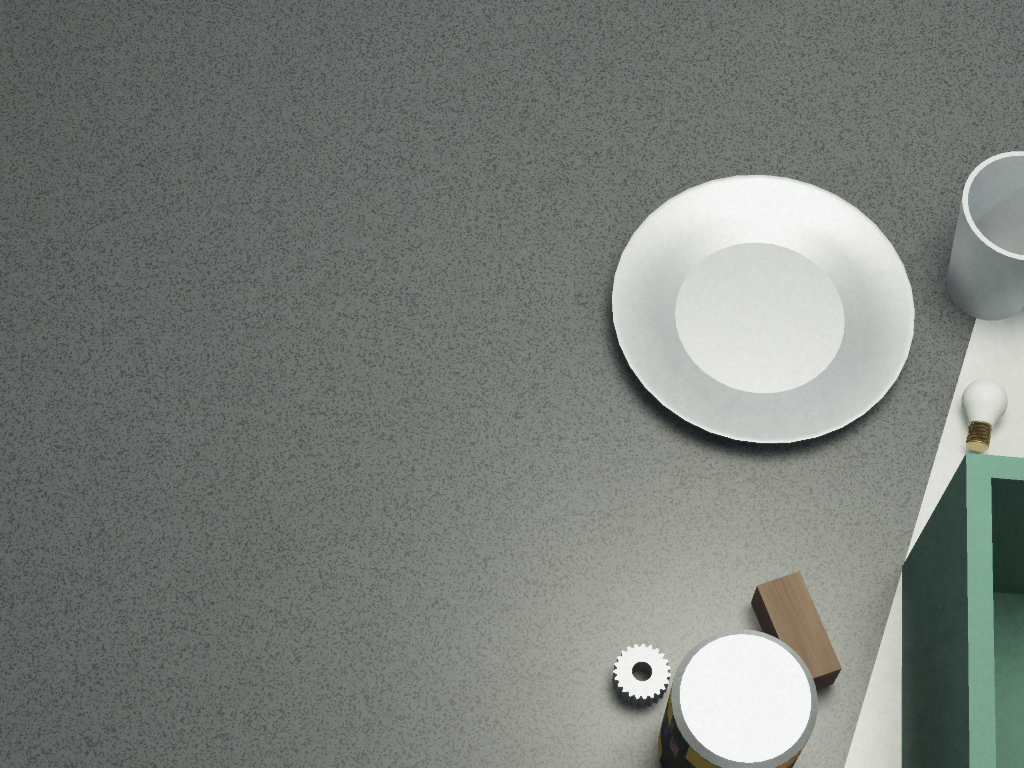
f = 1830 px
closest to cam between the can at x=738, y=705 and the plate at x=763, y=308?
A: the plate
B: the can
B
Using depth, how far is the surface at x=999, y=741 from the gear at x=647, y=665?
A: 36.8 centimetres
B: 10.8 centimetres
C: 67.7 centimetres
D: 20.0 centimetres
D
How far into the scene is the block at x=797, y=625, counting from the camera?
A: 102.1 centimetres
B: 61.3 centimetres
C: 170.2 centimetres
A
